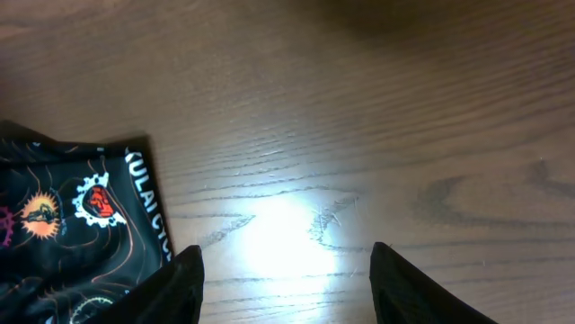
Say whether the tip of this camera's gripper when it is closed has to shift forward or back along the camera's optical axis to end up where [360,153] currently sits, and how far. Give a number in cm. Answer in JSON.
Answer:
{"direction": "forward", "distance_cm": 12.4}

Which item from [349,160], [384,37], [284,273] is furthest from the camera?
[284,273]

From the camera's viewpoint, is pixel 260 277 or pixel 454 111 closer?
pixel 454 111

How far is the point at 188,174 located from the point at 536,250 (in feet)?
0.92

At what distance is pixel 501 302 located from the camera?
0.782 feet

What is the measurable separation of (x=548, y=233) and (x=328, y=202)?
0.554ft

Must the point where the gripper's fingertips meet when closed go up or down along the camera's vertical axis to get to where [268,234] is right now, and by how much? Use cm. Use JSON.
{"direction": "down", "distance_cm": 2.6}

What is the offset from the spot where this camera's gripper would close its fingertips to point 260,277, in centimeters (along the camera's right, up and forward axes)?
(-2.1, -6.7, 15.8)

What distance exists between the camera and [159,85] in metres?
0.22

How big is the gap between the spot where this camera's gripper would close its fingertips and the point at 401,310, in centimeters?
3.7

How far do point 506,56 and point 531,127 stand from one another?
5.4 cm

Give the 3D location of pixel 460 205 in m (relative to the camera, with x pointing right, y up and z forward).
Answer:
(0.134, -0.034, 0.222)

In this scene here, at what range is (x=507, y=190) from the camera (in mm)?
216

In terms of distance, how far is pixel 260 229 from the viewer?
24.2cm

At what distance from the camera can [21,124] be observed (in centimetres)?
23.7

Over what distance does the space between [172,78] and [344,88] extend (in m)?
0.13

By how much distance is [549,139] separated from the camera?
0.670ft

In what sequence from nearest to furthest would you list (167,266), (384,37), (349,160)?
(167,266) < (384,37) < (349,160)

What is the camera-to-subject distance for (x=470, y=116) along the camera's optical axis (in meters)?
0.20

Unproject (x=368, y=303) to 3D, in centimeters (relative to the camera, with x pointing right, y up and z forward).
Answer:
(7.2, -12.3, 25.0)

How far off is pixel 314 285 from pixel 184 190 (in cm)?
13.6

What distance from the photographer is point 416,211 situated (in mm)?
226

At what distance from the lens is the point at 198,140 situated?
8.96 inches

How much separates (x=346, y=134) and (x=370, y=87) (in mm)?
37

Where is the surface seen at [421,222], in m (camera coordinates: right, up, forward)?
(0.107, -0.049, 0.228)

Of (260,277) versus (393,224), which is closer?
(393,224)
